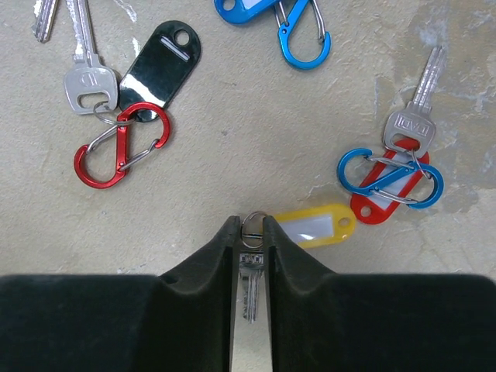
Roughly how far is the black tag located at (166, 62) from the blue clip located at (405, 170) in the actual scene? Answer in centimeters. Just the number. 12.3
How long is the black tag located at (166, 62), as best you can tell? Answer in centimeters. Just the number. 4.0
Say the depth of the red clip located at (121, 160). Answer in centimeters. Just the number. 14.1
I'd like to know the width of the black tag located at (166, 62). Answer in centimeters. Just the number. 2.2
